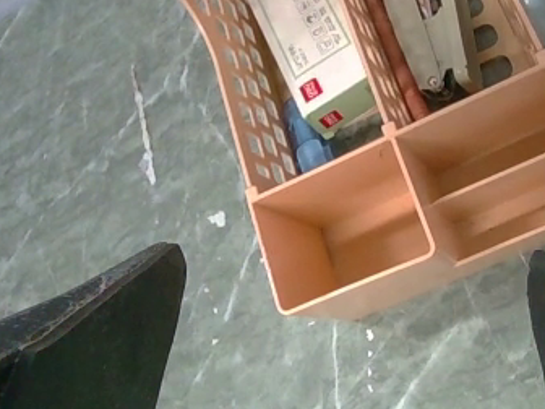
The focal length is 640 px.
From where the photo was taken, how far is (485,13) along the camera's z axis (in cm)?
37.9

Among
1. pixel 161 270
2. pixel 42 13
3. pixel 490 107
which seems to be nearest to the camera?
pixel 161 270

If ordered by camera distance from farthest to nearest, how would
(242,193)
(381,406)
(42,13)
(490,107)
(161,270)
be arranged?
(42,13) > (242,193) > (381,406) > (490,107) > (161,270)

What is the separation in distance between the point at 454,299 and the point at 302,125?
14.4 centimetres

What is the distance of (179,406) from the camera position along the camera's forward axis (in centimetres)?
43.3

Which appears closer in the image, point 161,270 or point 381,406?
point 161,270

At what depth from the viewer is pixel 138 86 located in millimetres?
510

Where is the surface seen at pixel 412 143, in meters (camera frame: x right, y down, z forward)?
(0.071, -0.031, 0.315)

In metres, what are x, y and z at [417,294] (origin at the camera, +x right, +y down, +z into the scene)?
(0.085, 0.053, 0.367)

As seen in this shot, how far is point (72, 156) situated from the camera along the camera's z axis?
527 millimetres

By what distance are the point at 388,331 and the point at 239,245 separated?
12.0cm

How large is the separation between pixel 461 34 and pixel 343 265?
6.09 inches

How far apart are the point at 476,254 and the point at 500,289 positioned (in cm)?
2.5

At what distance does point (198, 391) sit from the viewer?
42.8cm

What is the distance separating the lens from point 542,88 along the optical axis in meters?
0.290

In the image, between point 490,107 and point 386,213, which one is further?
point 386,213

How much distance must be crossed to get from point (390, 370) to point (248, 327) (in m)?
0.099

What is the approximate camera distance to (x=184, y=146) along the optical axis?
47.7 cm

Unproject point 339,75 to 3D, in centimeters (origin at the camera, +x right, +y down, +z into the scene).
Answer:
(4.0, -7.7, 37.4)

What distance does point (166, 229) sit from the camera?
46.9 centimetres

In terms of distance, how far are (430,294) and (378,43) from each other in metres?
0.155

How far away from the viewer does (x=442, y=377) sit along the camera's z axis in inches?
13.94

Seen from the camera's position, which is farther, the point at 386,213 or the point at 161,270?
the point at 386,213
